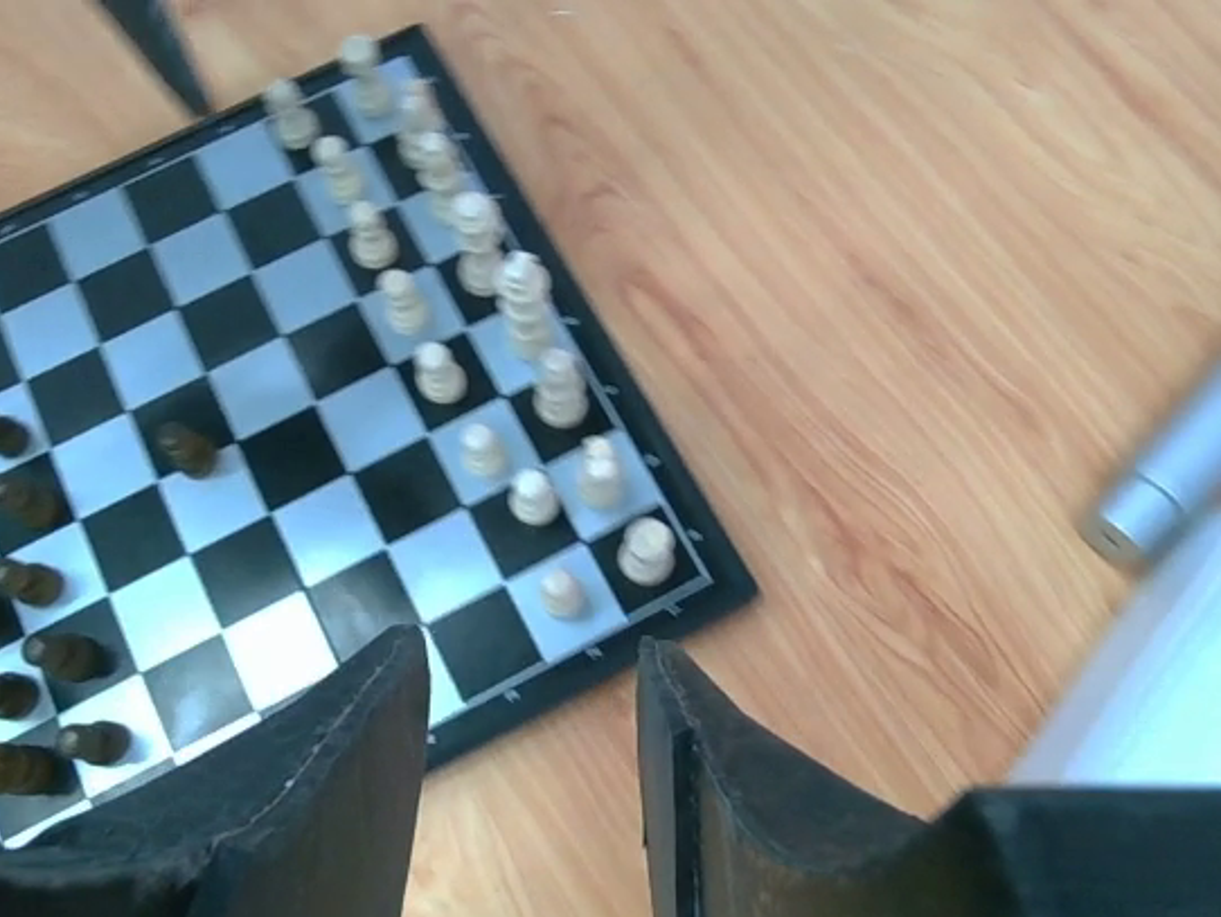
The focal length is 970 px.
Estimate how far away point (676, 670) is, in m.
0.12
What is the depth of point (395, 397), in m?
0.36
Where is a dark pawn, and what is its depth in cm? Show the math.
Location: (95, 742)
Edges: (55, 743), (131, 743)
Size in pixels = 131 - 55 = 76 px
Actual size: about 2.4 cm
Depth = focal length * actual size / size in pixels = 970 * 2.4 / 76 = 30.6 cm
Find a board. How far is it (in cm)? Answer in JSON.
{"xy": [167, 291], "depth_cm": 37.7}
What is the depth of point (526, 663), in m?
0.34
